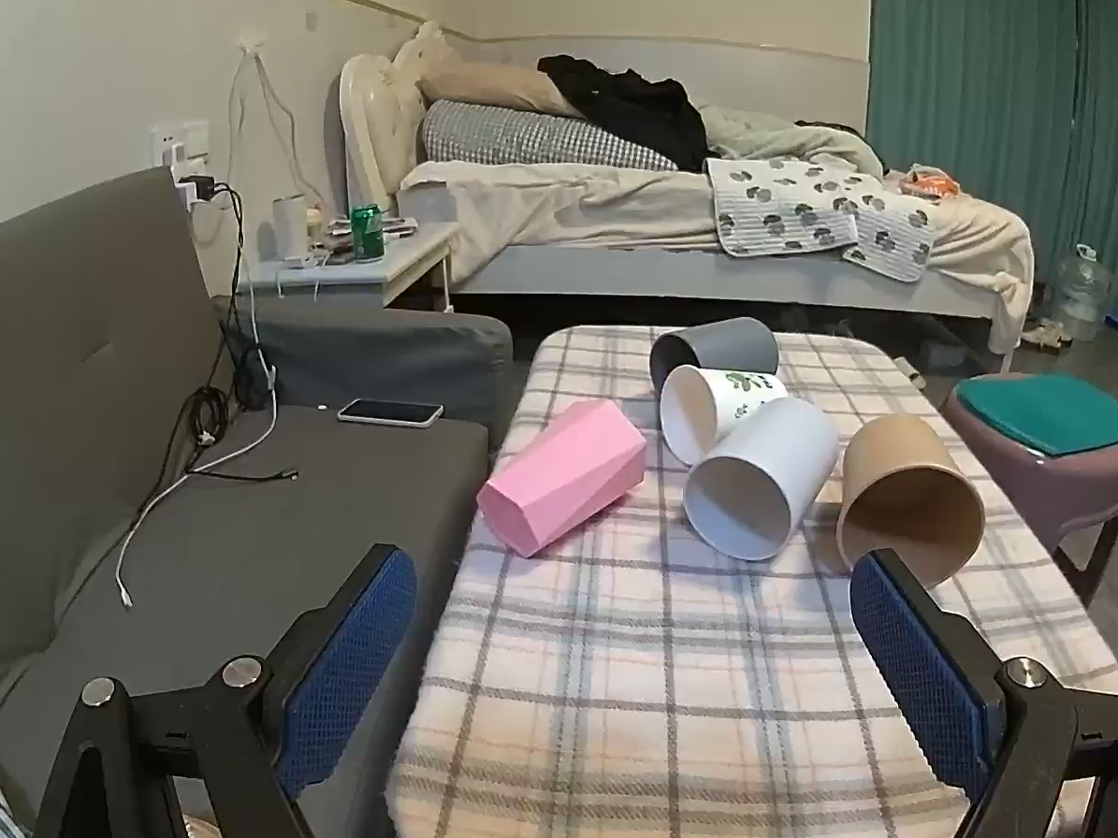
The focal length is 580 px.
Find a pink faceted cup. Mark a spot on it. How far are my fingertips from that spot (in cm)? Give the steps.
Where the fingertips would meet: pixel (630, 543), depth ~ 13.1 cm
Pink faceted cup: pixel (565, 476), depth ~ 32.5 cm
Ahead = object depth - fingertip depth = 32.5 - 13.1 = 19.4 cm
Right of the fingertips ~ -3.7 cm
Down from the fingertips ~ 1.2 cm
Straight-line distance = sqrt(ahead**2 + right**2 + down**2) = sqrt(19.4**2 + (-3.7)**2 + 1.2**2) = 19.8 cm
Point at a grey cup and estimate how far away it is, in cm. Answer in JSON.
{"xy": [719, 348], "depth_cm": 47.1}
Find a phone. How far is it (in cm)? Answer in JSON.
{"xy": [389, 413], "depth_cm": 85.1}
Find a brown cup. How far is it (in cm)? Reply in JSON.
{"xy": [911, 498], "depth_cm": 34.9}
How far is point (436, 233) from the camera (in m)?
1.32
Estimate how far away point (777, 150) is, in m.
1.80
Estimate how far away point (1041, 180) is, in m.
2.77
